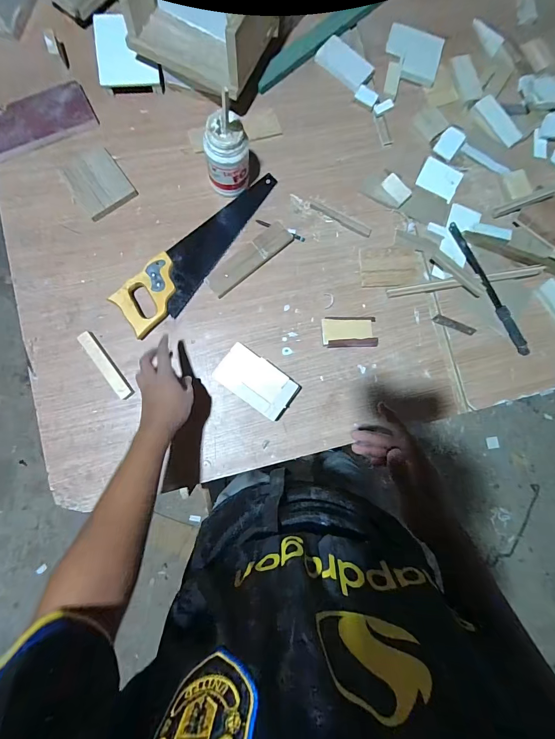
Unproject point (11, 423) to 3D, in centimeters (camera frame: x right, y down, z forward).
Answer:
(-100.2, 20.2, 128.5)

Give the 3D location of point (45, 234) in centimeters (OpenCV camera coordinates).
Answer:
(-43.4, -25.2, 63.7)

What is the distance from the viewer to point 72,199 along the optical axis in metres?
0.644

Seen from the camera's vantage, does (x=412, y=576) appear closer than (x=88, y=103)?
Yes

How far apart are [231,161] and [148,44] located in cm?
28.2

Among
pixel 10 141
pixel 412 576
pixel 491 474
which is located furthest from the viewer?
pixel 491 474

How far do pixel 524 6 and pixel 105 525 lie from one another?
1.289 m

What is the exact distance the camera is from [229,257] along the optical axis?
656 millimetres

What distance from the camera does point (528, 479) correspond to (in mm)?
1432

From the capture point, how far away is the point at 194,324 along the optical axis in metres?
0.649

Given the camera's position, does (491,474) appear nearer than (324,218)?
No

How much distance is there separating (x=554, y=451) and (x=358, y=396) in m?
1.314

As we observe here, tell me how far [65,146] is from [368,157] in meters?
0.596

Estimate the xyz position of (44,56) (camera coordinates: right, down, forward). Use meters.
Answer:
(-0.448, -0.602, 0.655)

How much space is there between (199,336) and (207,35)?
0.555m

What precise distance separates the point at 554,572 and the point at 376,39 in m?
1.928

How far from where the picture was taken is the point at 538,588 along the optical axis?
1391 mm

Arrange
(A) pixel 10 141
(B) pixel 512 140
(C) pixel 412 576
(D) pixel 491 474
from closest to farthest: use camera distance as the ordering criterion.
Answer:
(C) pixel 412 576, (A) pixel 10 141, (B) pixel 512 140, (D) pixel 491 474

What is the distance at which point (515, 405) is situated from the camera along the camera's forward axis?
4.653ft

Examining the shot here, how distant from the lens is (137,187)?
0.661 m

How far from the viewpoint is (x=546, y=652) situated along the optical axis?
1.363 metres

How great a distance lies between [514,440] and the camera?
4.681 ft

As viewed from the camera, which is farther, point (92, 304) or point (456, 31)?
point (456, 31)
